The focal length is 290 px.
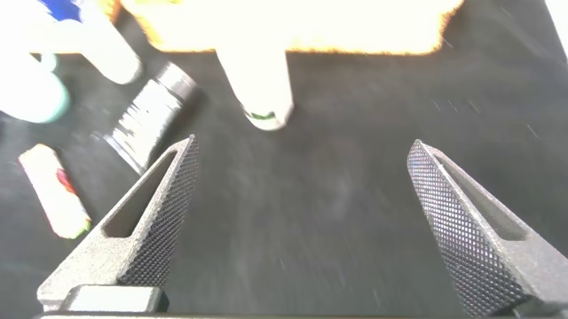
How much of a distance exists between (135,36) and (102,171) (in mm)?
216

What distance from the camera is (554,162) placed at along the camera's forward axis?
26.6cm

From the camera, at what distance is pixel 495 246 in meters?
0.077

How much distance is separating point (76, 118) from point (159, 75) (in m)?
0.150

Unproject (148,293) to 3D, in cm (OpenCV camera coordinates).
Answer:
(-3.1, 3.1, 6.7)

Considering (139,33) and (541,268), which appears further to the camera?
(139,33)

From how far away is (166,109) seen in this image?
0.330 metres

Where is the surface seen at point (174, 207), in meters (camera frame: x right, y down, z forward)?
(-0.038, 0.016, 0.102)

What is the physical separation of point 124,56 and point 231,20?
237 millimetres

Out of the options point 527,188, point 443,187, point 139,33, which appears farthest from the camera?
point 139,33

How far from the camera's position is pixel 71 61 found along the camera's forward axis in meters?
0.432

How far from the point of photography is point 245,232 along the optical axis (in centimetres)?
29.0

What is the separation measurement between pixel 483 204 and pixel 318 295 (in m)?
0.196

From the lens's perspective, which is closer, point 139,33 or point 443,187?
point 443,187

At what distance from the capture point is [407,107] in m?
0.315

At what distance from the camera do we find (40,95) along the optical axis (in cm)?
36.3

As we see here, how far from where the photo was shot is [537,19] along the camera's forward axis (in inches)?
13.07

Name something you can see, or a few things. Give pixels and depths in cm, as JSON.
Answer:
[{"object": "squat bottle", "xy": [257, 81], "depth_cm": 26.6}]
